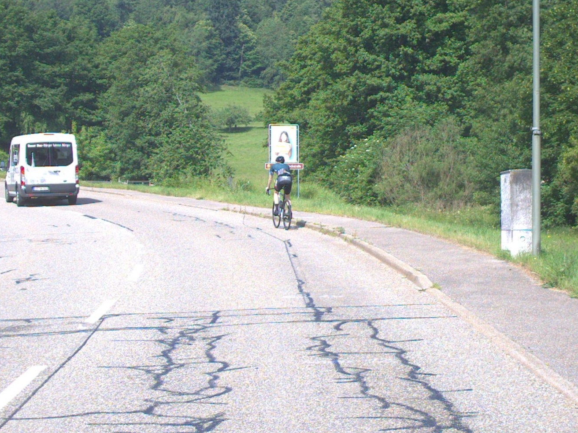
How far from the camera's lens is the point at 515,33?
77487mm

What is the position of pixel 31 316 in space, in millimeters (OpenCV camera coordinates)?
(-2754, 1066, 16154)

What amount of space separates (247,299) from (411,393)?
714cm

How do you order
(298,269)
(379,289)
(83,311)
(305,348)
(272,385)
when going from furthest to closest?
(298,269), (379,289), (83,311), (305,348), (272,385)

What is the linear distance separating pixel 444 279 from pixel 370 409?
9008mm

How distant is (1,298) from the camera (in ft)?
60.8

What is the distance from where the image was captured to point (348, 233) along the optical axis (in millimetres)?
30475

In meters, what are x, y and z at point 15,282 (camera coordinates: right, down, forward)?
(-3.77, 0.90, 20.79)

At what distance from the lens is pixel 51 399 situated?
10.1 metres

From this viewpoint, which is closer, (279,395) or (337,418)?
(337,418)

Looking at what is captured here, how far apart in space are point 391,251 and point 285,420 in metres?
14.8

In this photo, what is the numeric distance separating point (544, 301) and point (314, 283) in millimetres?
4082

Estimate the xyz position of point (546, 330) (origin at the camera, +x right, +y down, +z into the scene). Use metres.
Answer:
(2.24, 0.99, 13.12)

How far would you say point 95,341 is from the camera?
535 inches

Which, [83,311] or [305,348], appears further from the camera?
[83,311]

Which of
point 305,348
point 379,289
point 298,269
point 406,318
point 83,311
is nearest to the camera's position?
point 305,348

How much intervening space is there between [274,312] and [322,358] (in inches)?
150

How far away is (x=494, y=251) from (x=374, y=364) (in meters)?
11.1

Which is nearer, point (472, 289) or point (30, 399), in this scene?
point (30, 399)

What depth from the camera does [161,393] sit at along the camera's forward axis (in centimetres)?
1025

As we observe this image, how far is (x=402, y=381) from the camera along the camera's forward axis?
34.9ft

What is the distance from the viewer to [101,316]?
1594 centimetres

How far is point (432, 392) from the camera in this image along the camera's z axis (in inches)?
398
